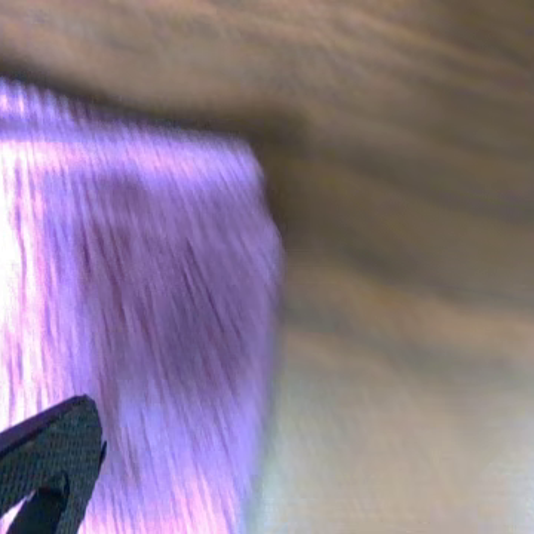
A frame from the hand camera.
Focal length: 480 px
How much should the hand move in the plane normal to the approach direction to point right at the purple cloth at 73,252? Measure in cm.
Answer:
6.5 to the left, 2.4 up
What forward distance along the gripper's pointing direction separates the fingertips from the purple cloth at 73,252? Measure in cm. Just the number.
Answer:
3.8
